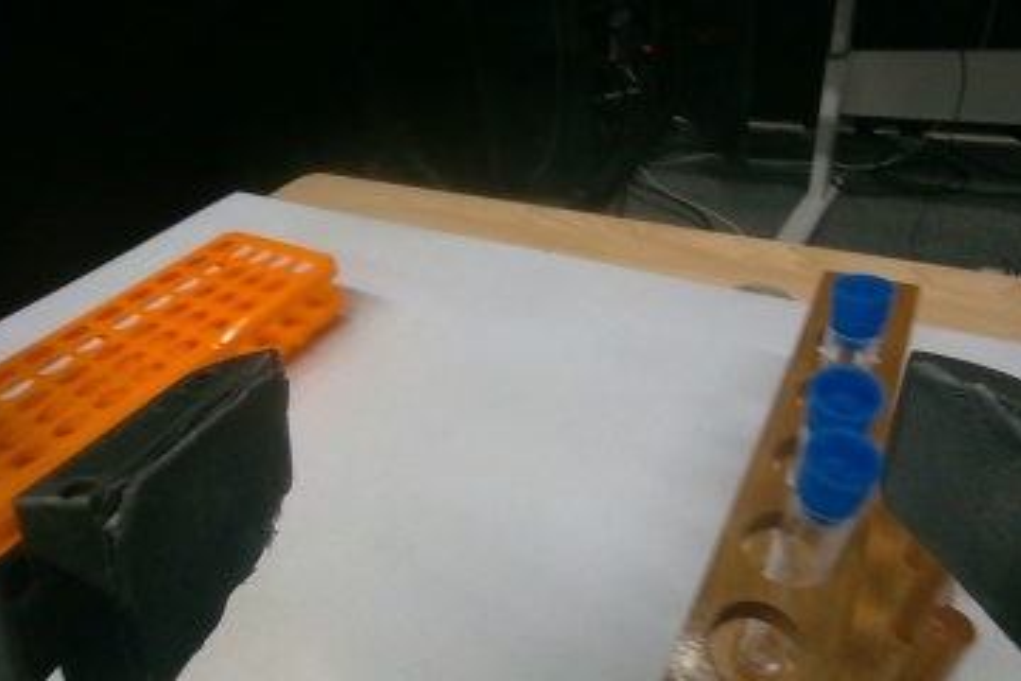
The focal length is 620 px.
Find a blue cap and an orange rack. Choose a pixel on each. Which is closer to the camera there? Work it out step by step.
Blue cap: at (840, 463), depth ~ 13.5 cm
Orange rack: at (248, 296), depth ~ 38.8 cm
Compare the depths: 13.5 < 38.8
Closer: blue cap
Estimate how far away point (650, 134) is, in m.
2.013
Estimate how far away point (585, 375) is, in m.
0.352
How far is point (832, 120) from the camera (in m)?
1.486
